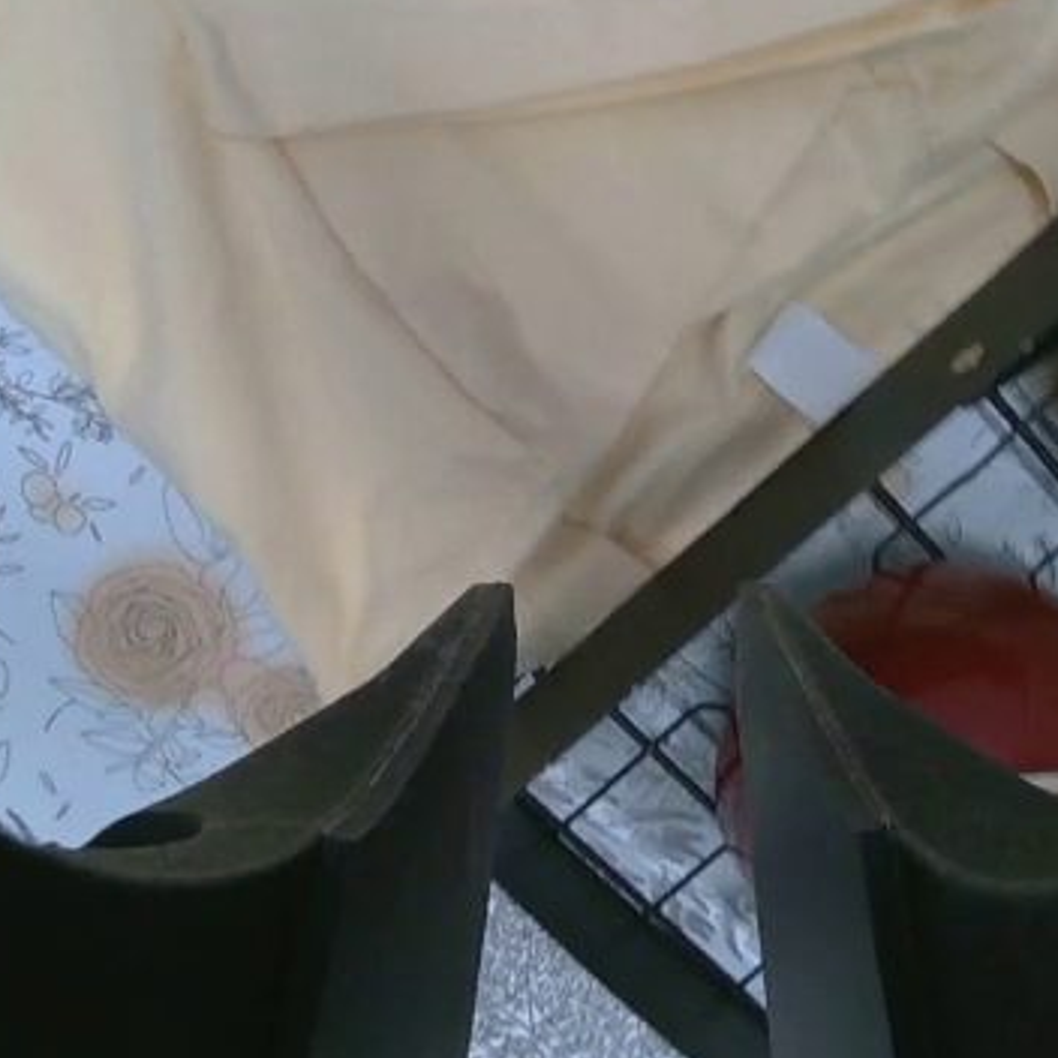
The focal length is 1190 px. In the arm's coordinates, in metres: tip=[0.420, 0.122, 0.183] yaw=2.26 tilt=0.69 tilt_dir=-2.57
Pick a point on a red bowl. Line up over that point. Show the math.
Red bowl: at (990, 656)
Going straight down, the gripper lands at: (575, 423)
Error right in the picture ≈ 0.096 m
Error up in the picture ≈ -0.052 m
Picture right, in the arm's axes = (cos(yaw), sin(yaw)) = (cos(2.26), sin(2.26)) = (-0.636, 0.772)
Picture up, in the arm's axes = (-sin(yaw), cos(yaw)) = (-0.772, -0.636)
Move = error right · picture right + error up · picture up = 0.096 · (-0.636, 0.772) + (-0.052) · (-0.772, -0.636) = (-0.021, 0.107) m
New position = tip + move = (0.420, 0.122) + (-0.021, 0.107) = (0.399, 0.229) m
Length of the move = √((-0.021)² + 0.107²) = 0.109 m
Lined up before moving (within 0.02 m)? 0.109 ≥ 0.02, so no
